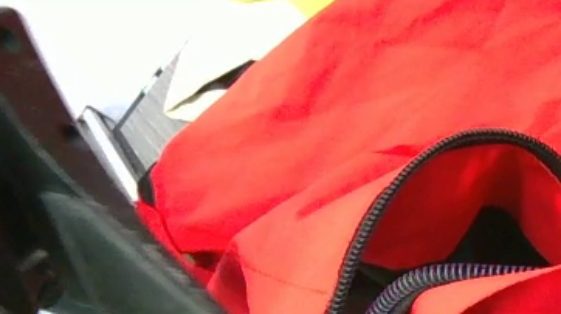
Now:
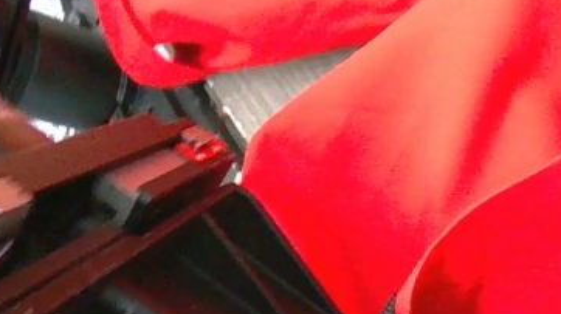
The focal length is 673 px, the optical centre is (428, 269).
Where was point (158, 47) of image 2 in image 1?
[185, 255]
